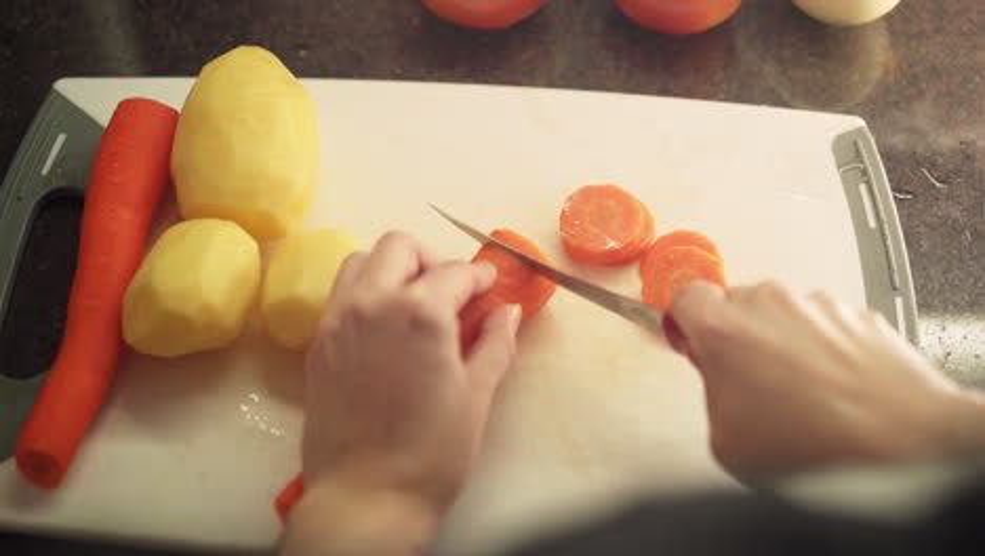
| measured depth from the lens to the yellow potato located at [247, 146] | 62.2 cm |
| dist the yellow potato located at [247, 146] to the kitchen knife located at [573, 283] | 15.6 cm |
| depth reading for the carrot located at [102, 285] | 63.0 cm |
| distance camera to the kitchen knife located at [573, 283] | 61.8 cm |
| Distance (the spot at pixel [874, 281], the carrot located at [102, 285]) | 35.7 cm |
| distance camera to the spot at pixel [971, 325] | 69.5 cm |
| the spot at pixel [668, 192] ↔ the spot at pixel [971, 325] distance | 16.5 cm |
